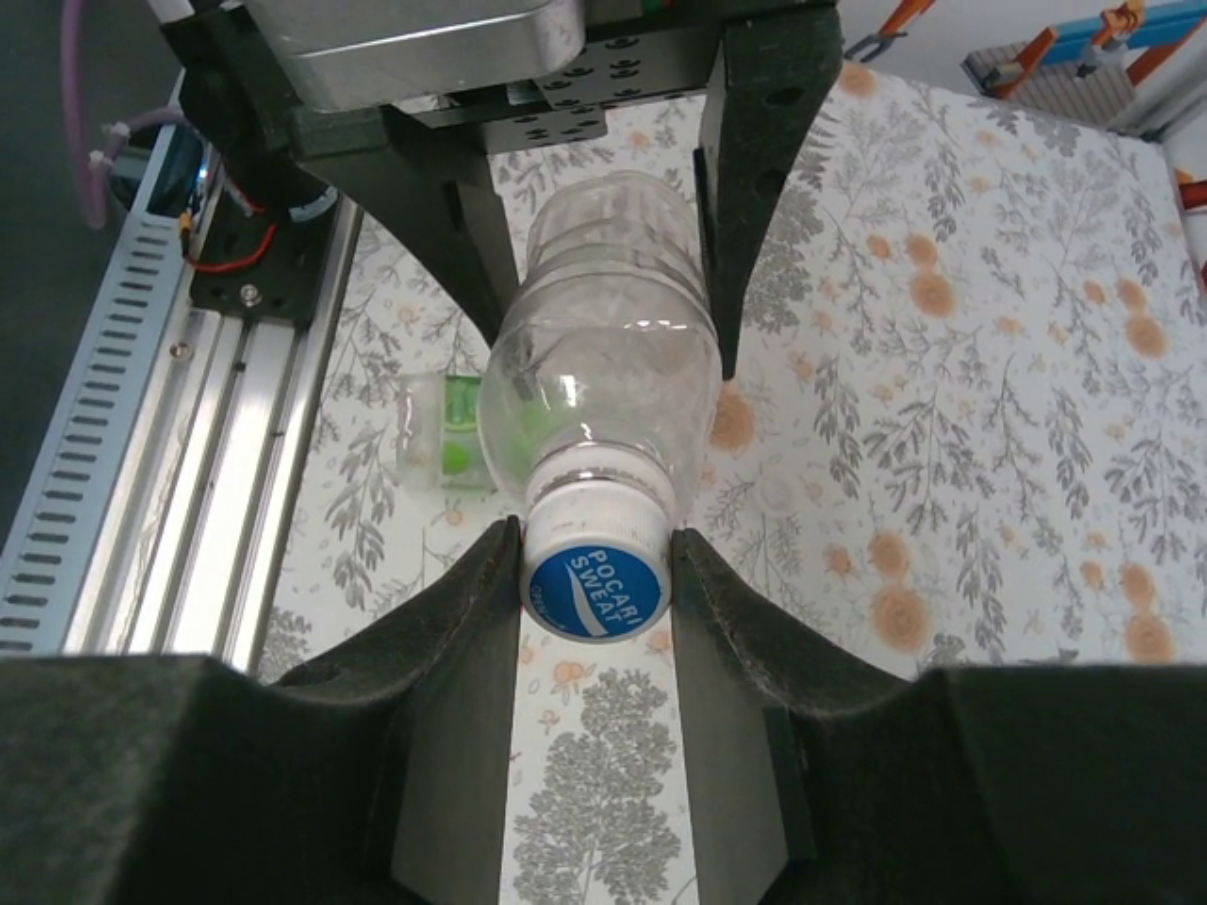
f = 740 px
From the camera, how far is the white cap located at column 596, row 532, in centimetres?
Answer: 13.2 cm
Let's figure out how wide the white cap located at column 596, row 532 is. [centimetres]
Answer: 2.7 cm
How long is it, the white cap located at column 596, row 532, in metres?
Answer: 0.039 m
